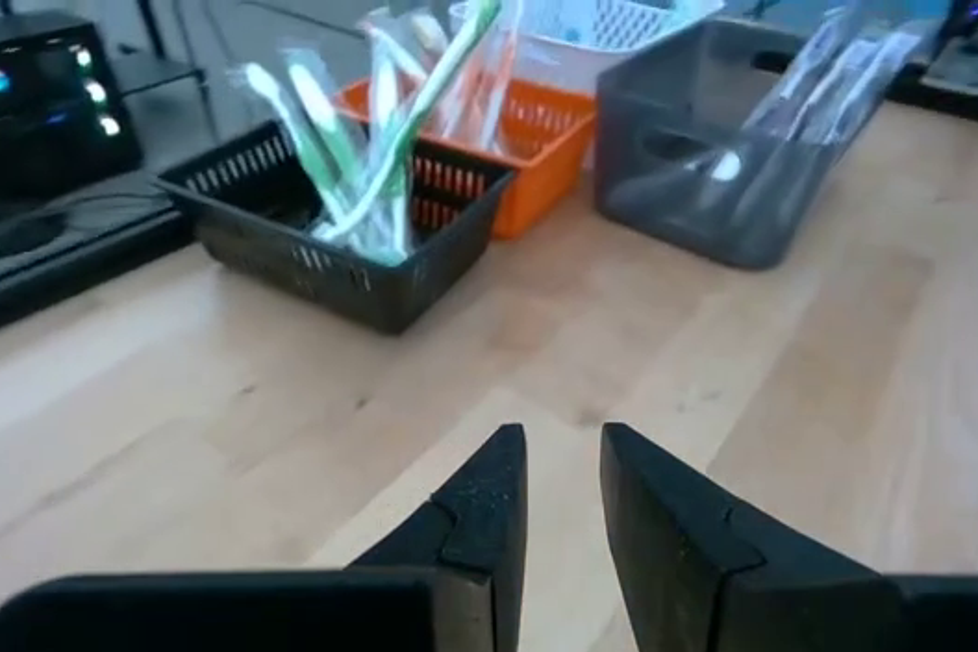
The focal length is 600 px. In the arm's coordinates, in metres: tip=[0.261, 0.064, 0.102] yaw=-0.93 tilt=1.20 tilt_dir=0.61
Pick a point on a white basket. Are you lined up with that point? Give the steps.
White basket: at (565, 63)
Going straight down, the gripper lands: below the picture
Gap right in the picture ~ 0.031 m
Gap up in the picture ~ 0.332 m
Picture right, in the arm's axes = (cos(yaw), sin(yaw)) = (cos(-0.93), sin(-0.93)) = (0.598, -0.802)
Picture up, in the arm's axes = (-sin(yaw), cos(yaw)) = (0.802, 0.598)
Move = gap right * picture right + gap up * picture up = 0.031 * (0.598, -0.802) + 0.332 * (0.802, 0.598) = (0.285, 0.174) m
Target = tip + move = (0.261, 0.064) + (0.285, 0.174) = (0.546, 0.238) m
Distance to move = sqrt(0.285**2 + 0.174**2) = 0.334 m
Lined up (within 0.02 m)? 0.334 >= 0.02, so no
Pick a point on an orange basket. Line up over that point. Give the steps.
Orange basket: at (549, 117)
Going straight down, the gripper lands: below the picture
Gap right in the picture ~ 0.024 m
Gap up in the picture ~ 0.331 m
Picture right, in the arm's axes = (cos(yaw), sin(yaw)) = (cos(-0.93), sin(-0.93)) = (0.598, -0.802)
Picture up, in the arm's axes = (-sin(yaw), cos(yaw)) = (0.802, 0.598)
Move = gap right * picture right + gap up * picture up = 0.024 * (0.598, -0.802) + 0.331 * (0.802, 0.598) = (0.280, 0.179) m
Target = tip + move = (0.261, 0.064) + (0.280, 0.179) = (0.541, 0.243) m
Distance to move = sqrt(0.280**2 + 0.179**2) = 0.332 m
Lined up already (within 0.02 m)? 0.332 >= 0.02, so no
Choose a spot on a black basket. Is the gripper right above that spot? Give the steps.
Black basket: at (241, 188)
Going straight down, the gripper lands: below the picture
Gap right in the picture ~ -0.156 m
Gap up in the picture ~ 0.246 m
Picture right, in the arm's axes = (cos(yaw), sin(yaw)) = (cos(-0.93), sin(-0.93)) = (0.598, -0.802)
Picture up, in the arm's axes = (-sin(yaw), cos(yaw)) = (0.802, 0.598)
Move = gap right * picture right + gap up * picture up = -0.156 * (0.598, -0.802) + 0.246 * (0.802, 0.598) = (0.104, 0.272) m
Target = tip + move = (0.261, 0.064) + (0.104, 0.272) = (0.365, 0.336) m
Distance to move = sqrt(0.104**2 + 0.272**2) = 0.291 m
Lined up (within 0.02 m)? 0.291 >= 0.02, so no
